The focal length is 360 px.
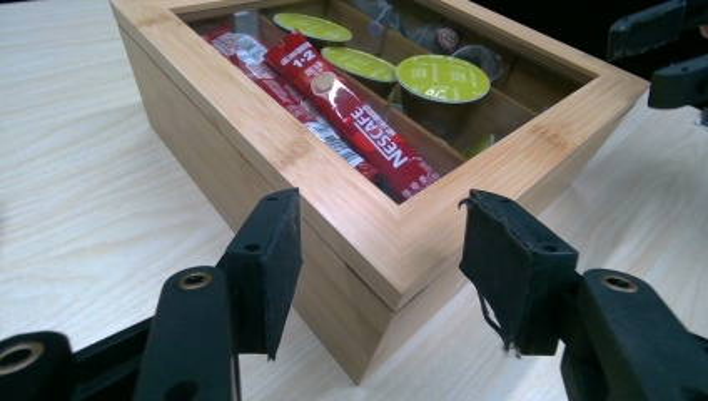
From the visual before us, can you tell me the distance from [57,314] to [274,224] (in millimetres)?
155

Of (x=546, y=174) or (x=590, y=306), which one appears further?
(x=546, y=174)

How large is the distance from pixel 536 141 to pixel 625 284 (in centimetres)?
10.8

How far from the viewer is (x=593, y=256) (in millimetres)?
234

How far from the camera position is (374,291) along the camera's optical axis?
0.370 ft

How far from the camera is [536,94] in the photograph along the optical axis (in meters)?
0.255

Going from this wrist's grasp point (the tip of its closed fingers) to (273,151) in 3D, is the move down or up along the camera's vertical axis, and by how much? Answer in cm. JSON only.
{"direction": "up", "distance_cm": 2.5}

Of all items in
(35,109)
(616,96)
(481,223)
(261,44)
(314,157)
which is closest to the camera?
(481,223)

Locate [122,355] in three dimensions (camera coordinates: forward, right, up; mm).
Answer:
(60, -39, -26)

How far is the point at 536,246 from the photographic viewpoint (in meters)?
0.070

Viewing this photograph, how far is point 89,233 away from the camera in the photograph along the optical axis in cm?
19.8

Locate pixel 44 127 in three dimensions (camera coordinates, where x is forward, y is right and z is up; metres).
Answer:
(0.248, -0.213, 0.050)

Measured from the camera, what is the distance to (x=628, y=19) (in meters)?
0.224

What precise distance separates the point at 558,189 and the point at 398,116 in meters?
0.133

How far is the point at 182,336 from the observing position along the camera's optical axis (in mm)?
54

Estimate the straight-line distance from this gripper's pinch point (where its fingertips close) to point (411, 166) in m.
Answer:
0.065

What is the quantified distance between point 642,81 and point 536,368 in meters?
0.182

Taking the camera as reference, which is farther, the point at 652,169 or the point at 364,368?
the point at 652,169

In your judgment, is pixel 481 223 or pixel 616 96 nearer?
pixel 481 223

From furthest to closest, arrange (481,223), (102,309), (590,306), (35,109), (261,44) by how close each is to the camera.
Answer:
(35,109), (261,44), (102,309), (481,223), (590,306)

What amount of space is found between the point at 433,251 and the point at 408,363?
0.285ft

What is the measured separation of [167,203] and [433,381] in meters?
0.179

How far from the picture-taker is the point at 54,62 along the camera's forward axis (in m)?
0.303

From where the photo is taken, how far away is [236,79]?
0.536 feet

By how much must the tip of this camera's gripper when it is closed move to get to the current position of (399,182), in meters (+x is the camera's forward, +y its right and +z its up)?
(0.055, 0.011, 0.014)

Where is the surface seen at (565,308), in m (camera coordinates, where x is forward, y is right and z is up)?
(0.068, 0.041, -0.021)

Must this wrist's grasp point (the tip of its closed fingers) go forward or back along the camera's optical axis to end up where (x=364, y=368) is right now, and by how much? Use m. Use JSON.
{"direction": "forward", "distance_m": 0.035}
